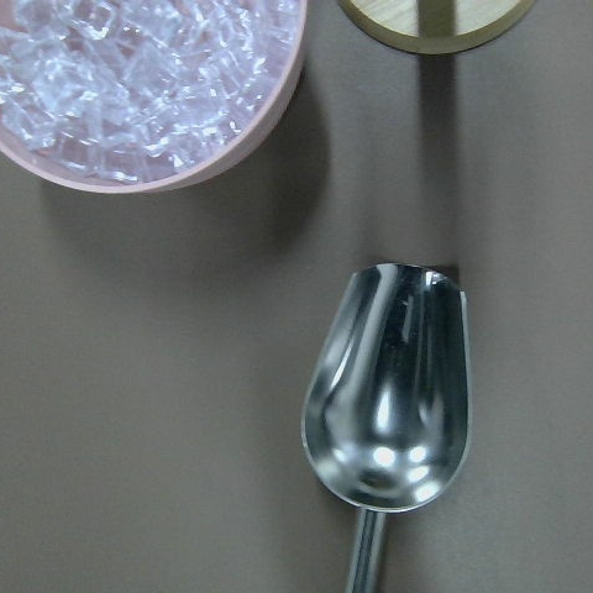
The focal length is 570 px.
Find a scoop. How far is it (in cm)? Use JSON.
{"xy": [387, 408], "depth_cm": 34.5}
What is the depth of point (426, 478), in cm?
33.6
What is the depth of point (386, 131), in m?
0.377
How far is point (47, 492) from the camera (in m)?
0.395
